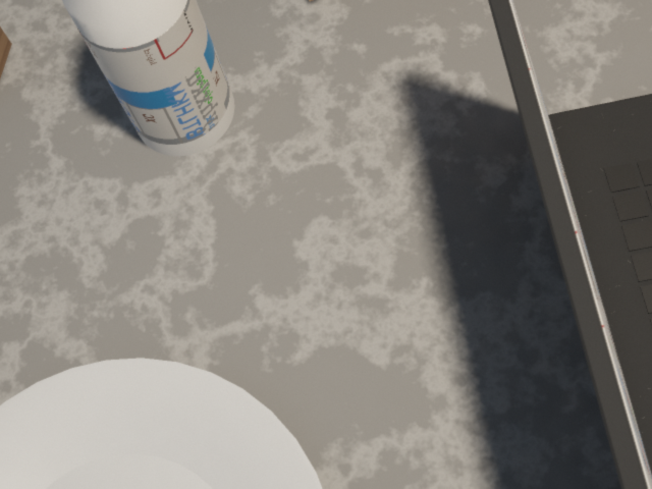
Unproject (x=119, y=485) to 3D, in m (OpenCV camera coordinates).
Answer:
(-0.116, 0.136, 0.591)

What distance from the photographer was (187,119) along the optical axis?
0.647 m

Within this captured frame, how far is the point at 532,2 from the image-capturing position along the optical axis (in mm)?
694

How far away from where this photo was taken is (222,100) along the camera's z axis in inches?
26.15

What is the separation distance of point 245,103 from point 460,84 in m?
0.140

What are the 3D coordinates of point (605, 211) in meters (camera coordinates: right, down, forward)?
(0.160, -0.019, 0.612)

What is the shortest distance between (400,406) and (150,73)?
0.235m

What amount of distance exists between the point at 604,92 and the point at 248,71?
0.229 m

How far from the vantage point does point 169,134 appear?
65.8 cm

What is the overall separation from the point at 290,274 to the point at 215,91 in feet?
0.403

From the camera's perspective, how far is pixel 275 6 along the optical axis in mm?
722

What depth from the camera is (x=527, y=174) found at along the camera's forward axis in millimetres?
642

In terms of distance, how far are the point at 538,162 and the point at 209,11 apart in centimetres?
39.1

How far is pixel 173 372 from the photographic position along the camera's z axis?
59.9 cm

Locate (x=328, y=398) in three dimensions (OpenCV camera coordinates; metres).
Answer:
(0.001, 0.087, 0.600)

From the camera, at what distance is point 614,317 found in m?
0.585

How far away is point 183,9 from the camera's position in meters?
0.580
